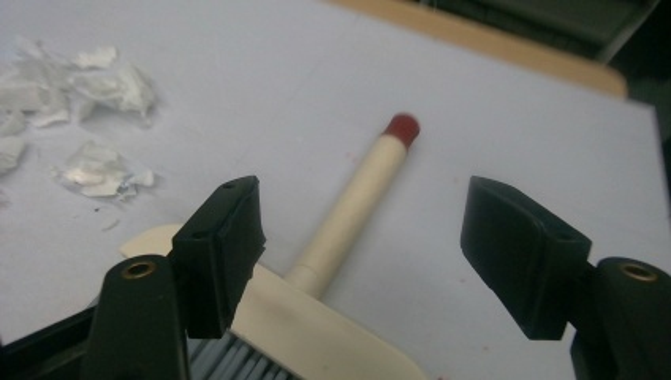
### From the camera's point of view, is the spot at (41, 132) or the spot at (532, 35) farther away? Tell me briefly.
The more distant is the spot at (532, 35).

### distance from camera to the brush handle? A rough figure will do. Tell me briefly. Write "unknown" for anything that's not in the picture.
About 203mm from the camera.

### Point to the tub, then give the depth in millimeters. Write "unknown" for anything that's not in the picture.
unknown

